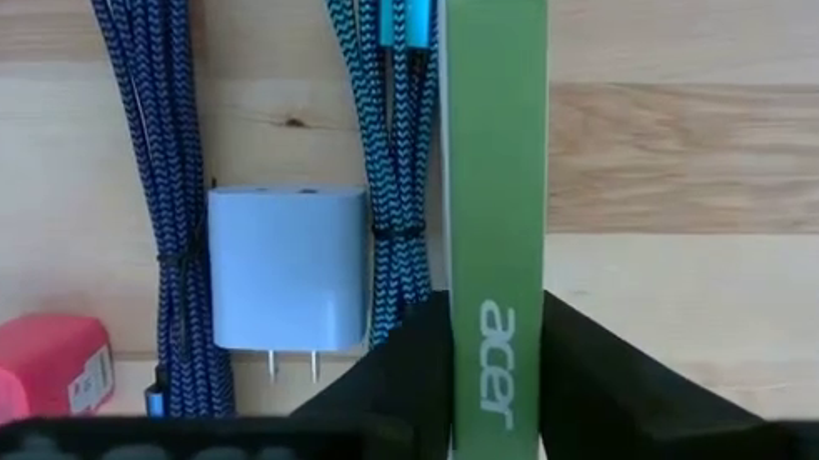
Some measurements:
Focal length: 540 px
> Where does the pink-red block at (x=0, y=392) lie vertically with respect to the gripper's line of approach, according to the wrist camera? Reply in plain English.
The pink-red block at (x=0, y=392) is 3.4cm down.
> distance camera the pale blue-grey charger block at (x=287, y=265)
Reply in plain English.
The depth is 14.4cm.
> In image terms, is the pink-red block at (x=0, y=392) left of the end effector?
yes
> Is the gripper more to the left than the pale blue-grey charger block at (x=287, y=265) is?
no
> How far in front of the tool tip does the pink-red block at (x=0, y=392) sit along the gripper's pointing direction, ignoring sideways offset? Reply in plain English.
The pink-red block at (x=0, y=392) is 1.8cm ahead.
